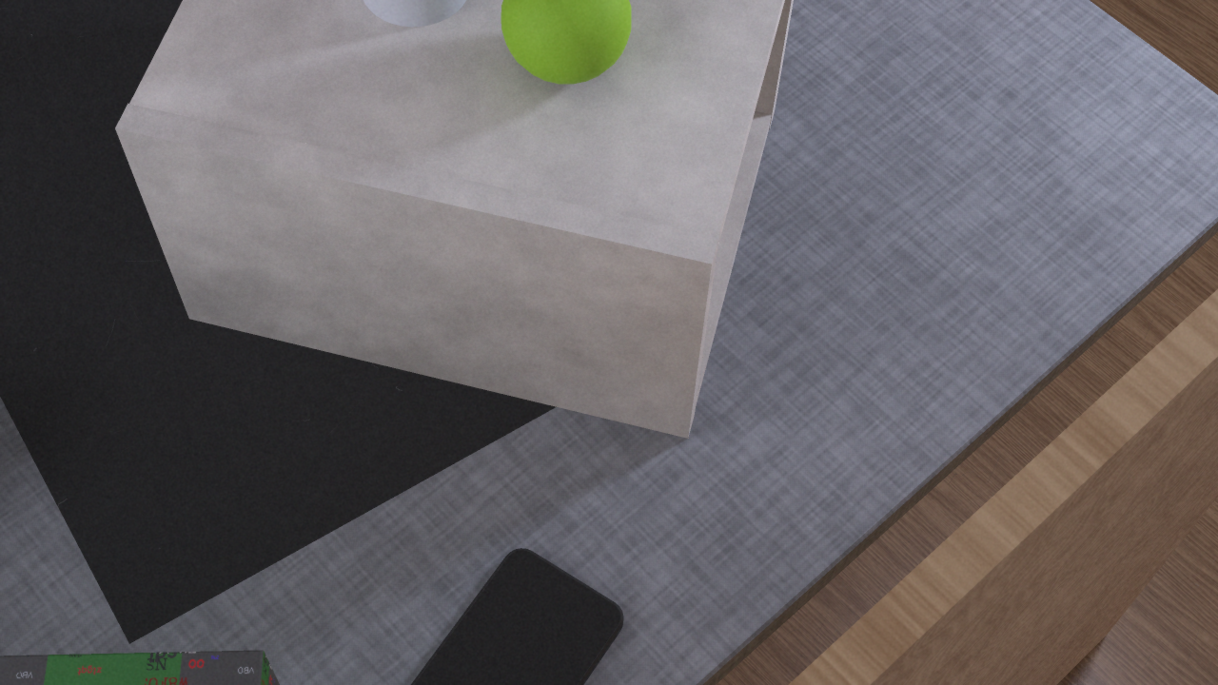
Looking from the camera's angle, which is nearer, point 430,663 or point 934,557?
point 934,557

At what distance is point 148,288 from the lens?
1.015m

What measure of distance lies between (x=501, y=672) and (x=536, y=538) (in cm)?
8.4

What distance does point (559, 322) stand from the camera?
0.894 m

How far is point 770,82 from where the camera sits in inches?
41.12

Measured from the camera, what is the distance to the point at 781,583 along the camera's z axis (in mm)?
927

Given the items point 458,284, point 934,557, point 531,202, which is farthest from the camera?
point 458,284

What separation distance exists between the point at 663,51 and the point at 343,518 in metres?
0.319

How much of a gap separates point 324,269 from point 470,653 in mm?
225

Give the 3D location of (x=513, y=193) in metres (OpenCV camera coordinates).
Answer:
(-0.048, -0.074, 0.826)

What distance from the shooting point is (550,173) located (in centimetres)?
83.3

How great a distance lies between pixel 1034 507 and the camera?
640 millimetres

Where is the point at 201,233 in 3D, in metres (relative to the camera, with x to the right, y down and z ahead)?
(-0.225, -0.060, 0.911)

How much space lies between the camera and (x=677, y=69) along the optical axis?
0.869 meters

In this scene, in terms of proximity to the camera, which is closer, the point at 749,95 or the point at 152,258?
the point at 749,95

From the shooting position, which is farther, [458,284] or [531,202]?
[458,284]

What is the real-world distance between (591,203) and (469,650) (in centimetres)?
25.6

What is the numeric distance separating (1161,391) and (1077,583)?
328 millimetres

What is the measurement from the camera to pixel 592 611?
908 mm

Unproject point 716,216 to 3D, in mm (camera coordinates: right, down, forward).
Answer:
(53, -63, 822)

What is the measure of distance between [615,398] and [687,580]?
11.2cm

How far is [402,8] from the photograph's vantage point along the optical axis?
0.867 meters

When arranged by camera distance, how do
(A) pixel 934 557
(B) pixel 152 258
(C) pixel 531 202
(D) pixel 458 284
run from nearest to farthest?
(A) pixel 934 557 < (C) pixel 531 202 < (D) pixel 458 284 < (B) pixel 152 258
